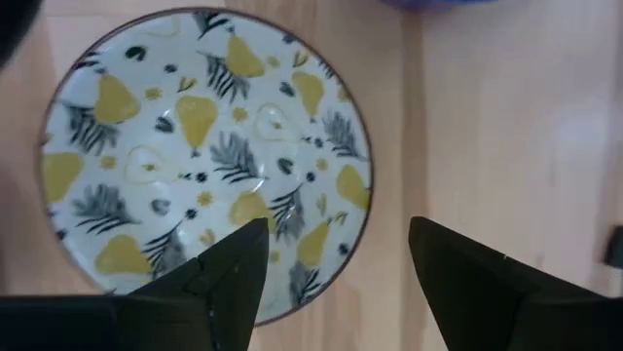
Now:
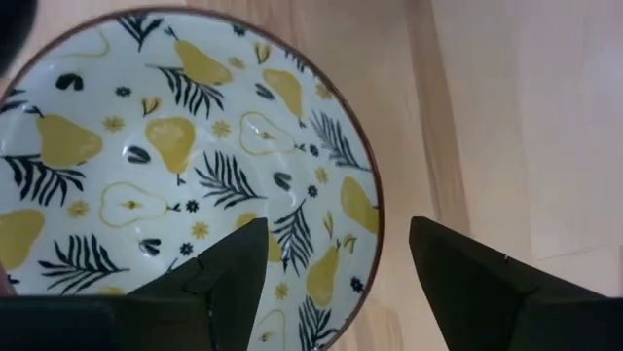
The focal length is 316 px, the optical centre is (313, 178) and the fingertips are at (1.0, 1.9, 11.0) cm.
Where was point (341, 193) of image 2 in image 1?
[338, 178]
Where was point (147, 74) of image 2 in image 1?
[194, 59]
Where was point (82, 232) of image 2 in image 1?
[109, 183]
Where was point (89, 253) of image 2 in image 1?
[111, 202]
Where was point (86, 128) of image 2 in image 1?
[131, 93]
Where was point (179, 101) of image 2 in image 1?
[211, 85]
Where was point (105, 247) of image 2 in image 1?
[125, 199]
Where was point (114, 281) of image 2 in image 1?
[128, 230]
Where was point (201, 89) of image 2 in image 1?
[233, 78]
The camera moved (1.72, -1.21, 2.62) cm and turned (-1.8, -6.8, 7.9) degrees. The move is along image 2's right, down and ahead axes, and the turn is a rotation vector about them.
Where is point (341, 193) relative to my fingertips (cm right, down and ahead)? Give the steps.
Match in image 1: (338, 178)
Lens distortion: small
Without the rotation = (338, 178) rotated by (1.8, 6.8, -7.9) degrees = (375, 162)
Parallax in x = 375 − 341 = 34 px
Pixels from centre = 375 − 313 = 62 px
Depth = (focal length × move right − pixels from centre × move ahead) / parallax = (316 × 1.72 − 62 × 2.62) / 34 = (543.52 − 162.44) / 34 = 381.08 / 34 = 11.2 cm
Right of the camera = (x − centre x) × depth / focal length = (341 − 313) × 11.2 / 316 = 1.0 cm
Down from the camera = (y − centre y) × depth / focal length = (193 − 178) × 11.2 / 316 = 0.5 cm
From the fingertips = (right, down, depth) − fingertips = (1.0, 0.5, 11.2) − (1.0, 1.9, 11.0) = (0.0, -1.4, 0.2) cm
Is that point where the fingertips would close? maybe
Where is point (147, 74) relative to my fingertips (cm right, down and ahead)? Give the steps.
Match in image 1: (194, 59)
Lens distortion: small
Without the rotation = (194, 59) rotated by (1.8, 6.8, -7.9) degrees = (219, 67)
Parallax in x = 219 − 147 = 72 px
Pixels from centre = 219 − 313 = -94 px
Depth = (focal length × move right − pixels from centre × move ahead) / parallax = (316 × 1.72 − (-94) × 2.62) / 72 = (543.52 − (-246.28)) / 72 = 789.8 / 72 = 11.0 cm
Right of the camera = (x − centre x) × depth / focal length = (147 − 313) × 11.0 / 316 = -5.8 cm
Down from the camera = (y − centre y) × depth / focal length = (74 − 178) × 11.0 / 316 = -3.6 cm
From the fingertips = (right, down, depth) − fingertips = (-5.8, -3.6, 11.0) − (1.0, 1.9, 11.0) = (-6.8, -5.5, 0.0) cm
Is that point where the fingertips would close? no
